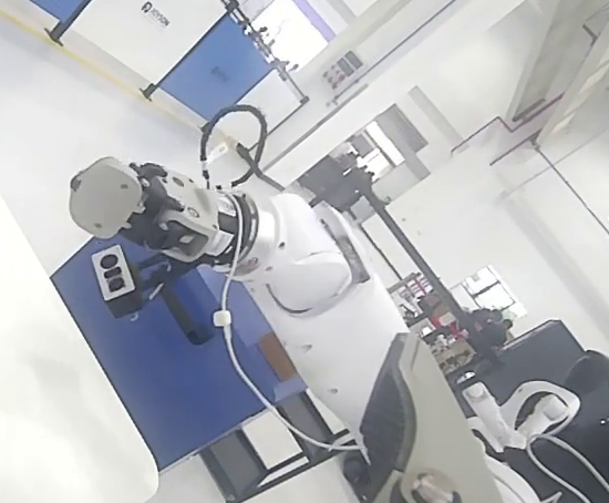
Q: Is distance camera to the surface at (333, 62) smaller than 10 m?
A: Yes
Q: Tell which is farther away: the surface at (492, 49) or the surface at (355, 466).
A: The surface at (492, 49)
Q: How far into the scene is the surface at (381, 14), counting from the camera in metres? No need to be exact.
A: Approximately 6.4 m
Q: Tell me the distance between the camera and the surface at (267, 59). [metres] No need to be exact.
A: Approximately 5.7 m
Q: the depth at the surface at (525, 22) in metres? No need to be exact.
A: Approximately 7.3 m
Q: Has the surface at (156, 204) got more than 0.3 m of space between it and the camera?
A: Yes
